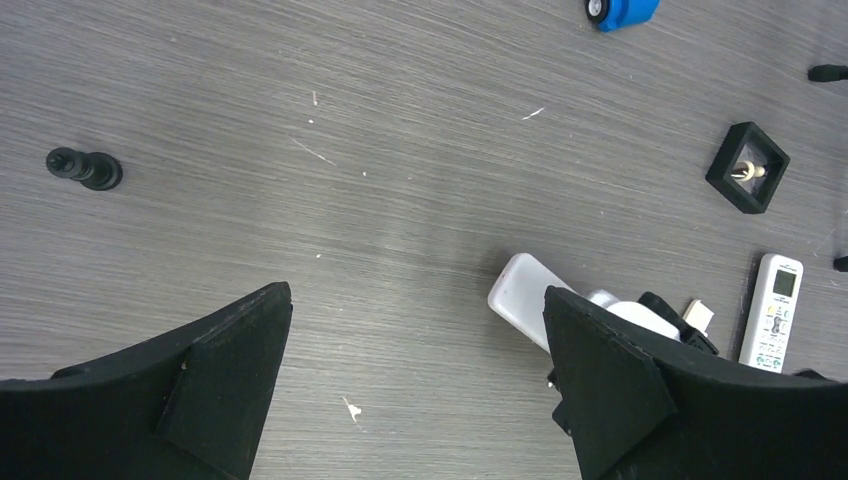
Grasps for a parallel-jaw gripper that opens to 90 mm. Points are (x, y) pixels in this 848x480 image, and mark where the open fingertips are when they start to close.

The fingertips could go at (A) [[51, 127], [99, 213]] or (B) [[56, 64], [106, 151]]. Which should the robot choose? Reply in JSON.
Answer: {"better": "A", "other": "finger_hits_object"}

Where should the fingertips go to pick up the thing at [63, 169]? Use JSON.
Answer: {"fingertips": [[44, 167], [123, 167]]}

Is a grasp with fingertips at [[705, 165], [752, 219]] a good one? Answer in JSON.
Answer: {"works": true}

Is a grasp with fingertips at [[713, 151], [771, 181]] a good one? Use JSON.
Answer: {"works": true}

